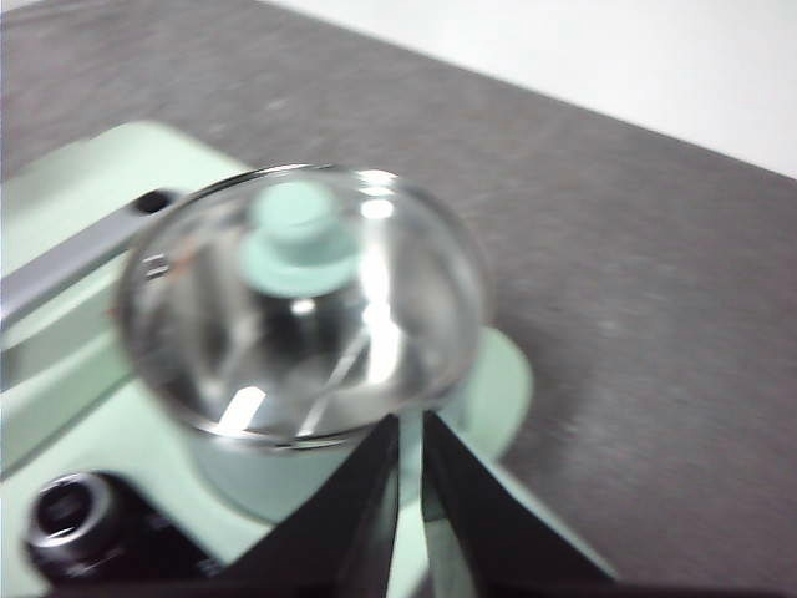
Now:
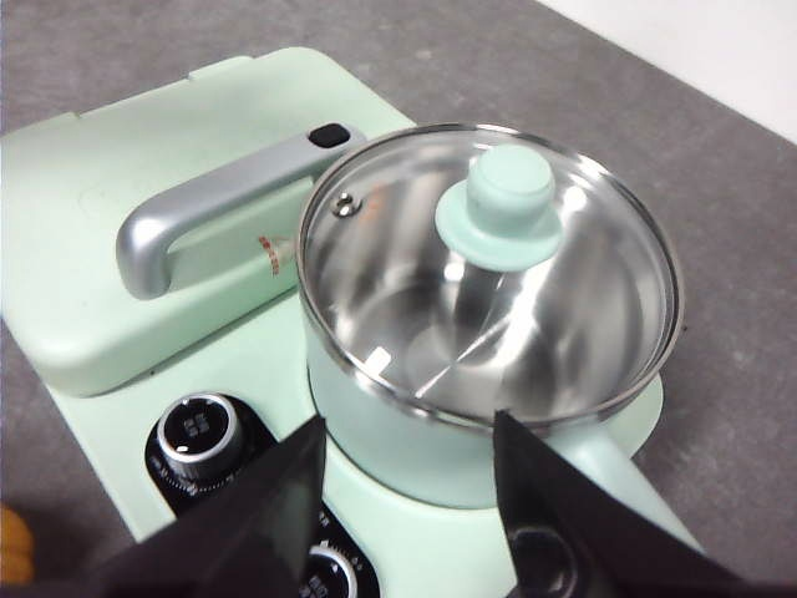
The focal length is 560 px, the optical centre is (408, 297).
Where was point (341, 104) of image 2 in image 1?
[185, 166]
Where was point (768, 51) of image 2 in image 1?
[586, 45]
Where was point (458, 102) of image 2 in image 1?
[317, 143]
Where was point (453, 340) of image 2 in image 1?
[323, 369]
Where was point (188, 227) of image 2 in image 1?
[18, 318]
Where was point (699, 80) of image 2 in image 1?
[535, 83]
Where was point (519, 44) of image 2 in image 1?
[367, 79]
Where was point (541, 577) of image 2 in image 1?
on the gripper
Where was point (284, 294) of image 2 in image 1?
hidden
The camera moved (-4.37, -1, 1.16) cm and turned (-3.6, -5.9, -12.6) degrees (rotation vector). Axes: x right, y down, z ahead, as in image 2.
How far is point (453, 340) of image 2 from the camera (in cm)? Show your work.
Match in image 1: (323, 369)
Lens distortion: small
Without the rotation = (323, 369) rotated by (3.6, 5.9, 12.6) degrees = (372, 319)
Shift in x = 372 − 453 = -81 px
Pixels from centre = 372 − 408 = -36 px
Depth = (focal length × move right − pixels from centre × move ahead) / shift = (560 × (-4.37) − (-36) × 1.16) / (-81) = (-2447.2 − (-41.76)) / (-81) = -2405.44 / (-81) = 29.7 cm
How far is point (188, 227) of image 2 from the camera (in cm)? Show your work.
Match in image 1: (18, 318)
Lens distortion: small
Without the rotation = (18, 318) rotated by (3.6, 5.9, 12.6) degrees = (105, 208)
Shift in x = 105 − 188 = -83 px
Pixels from centre = 105 − 408 = -303 px
Depth = (focal length × move right − pixels from centre × move ahead) / shift = (560 × (-4.37) − (-303) × 1.16) / (-83) = (-2447.2 − (-351.48)) / (-83) = -2095.72 / (-83) = 25.2 cm
